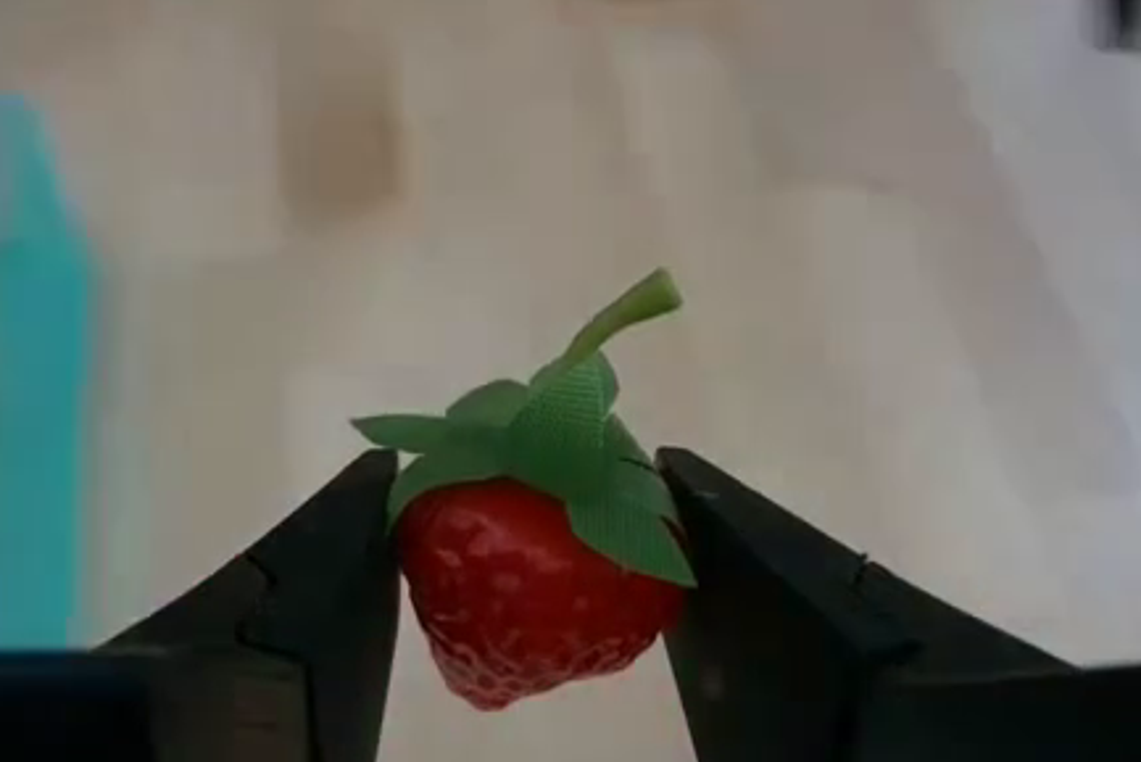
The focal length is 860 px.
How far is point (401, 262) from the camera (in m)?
0.308
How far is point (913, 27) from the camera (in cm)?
36.6
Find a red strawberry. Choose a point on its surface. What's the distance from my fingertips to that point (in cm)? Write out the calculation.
Where the fingertips would meet: pixel (532, 491), depth ≈ 11.0 cm
Red strawberry: pixel (541, 618), depth ≈ 8.3 cm
Forward = object depth − fingertip depth = 8.3 − 11.0 = -2.7 cm
Right of the fingertips ≈ -0.1 cm
Down from the fingertips ≈ 0.8 cm
Straight-line distance = √(forward² + right² + down²) = √((-2.7)² + (-0.1)² + 0.8²) = 2.8 cm
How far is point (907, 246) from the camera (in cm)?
31.7
